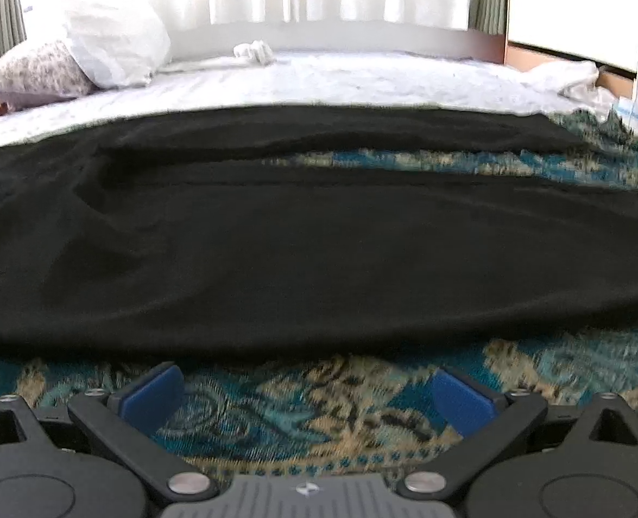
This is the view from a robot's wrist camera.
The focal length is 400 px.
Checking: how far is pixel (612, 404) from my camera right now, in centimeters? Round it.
7 centimeters
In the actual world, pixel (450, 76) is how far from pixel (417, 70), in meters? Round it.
0.10 meters
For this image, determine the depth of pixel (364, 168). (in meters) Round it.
0.37 meters
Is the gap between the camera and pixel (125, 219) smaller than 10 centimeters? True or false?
false
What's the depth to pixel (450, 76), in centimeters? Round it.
104 centimeters
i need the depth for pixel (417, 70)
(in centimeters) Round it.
108 centimeters
